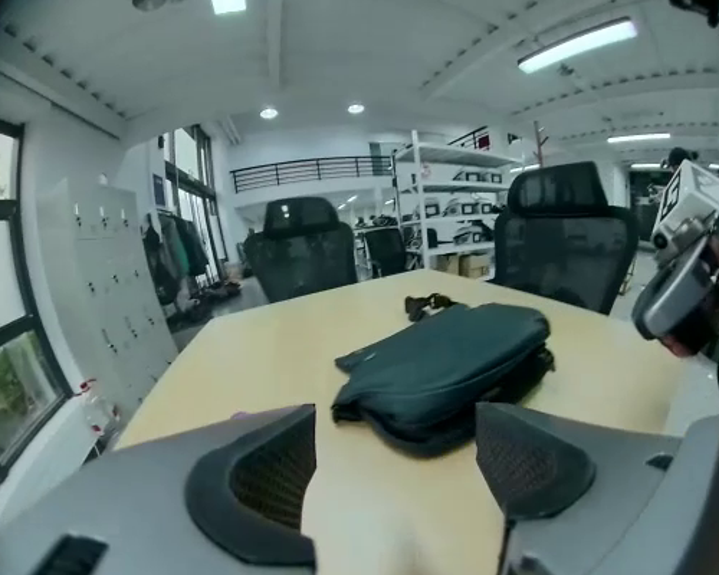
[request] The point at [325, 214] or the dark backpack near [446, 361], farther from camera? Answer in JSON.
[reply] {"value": "point at [325, 214]"}
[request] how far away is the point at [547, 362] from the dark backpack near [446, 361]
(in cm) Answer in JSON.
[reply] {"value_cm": 13.6}
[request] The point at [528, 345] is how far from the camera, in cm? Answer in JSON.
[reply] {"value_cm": 20.0}
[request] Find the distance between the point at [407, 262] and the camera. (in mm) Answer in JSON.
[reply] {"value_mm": 2734}
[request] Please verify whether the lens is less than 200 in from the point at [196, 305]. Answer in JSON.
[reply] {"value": true}
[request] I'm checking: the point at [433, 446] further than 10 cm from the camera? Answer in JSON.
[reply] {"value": true}
